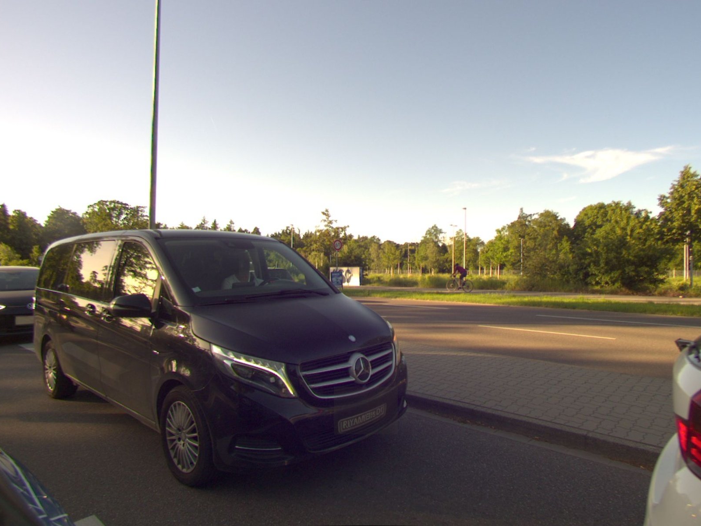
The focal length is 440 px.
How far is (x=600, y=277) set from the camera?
22609mm

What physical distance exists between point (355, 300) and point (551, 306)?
46.8 feet

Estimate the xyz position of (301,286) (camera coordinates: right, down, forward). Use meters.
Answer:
(-0.43, 0.20, 3.86)

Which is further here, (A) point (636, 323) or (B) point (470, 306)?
(B) point (470, 306)

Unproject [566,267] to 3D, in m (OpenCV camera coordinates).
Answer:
(12.79, 0.23, 25.39)

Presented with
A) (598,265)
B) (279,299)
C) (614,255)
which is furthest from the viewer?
(598,265)

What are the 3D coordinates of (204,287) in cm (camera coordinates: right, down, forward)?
(-113, 19, 344)

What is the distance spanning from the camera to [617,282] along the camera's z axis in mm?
21512

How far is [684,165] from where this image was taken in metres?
22.2

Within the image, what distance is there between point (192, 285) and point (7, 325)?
25.8 feet

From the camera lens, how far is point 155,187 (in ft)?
40.3

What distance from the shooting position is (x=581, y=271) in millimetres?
23953

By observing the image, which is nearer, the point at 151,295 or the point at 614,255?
the point at 151,295

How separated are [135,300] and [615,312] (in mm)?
15170

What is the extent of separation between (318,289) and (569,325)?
341 inches

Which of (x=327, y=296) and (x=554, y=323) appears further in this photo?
(x=554, y=323)

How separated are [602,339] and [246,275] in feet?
23.3

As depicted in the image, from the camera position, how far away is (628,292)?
71.1 ft

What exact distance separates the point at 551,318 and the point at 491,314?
1812 millimetres

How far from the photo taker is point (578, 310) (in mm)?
15272

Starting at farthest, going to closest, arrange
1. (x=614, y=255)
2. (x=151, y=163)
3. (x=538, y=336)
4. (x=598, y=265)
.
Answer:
(x=598, y=265), (x=614, y=255), (x=151, y=163), (x=538, y=336)

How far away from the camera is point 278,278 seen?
414cm

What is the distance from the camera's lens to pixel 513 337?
8717mm
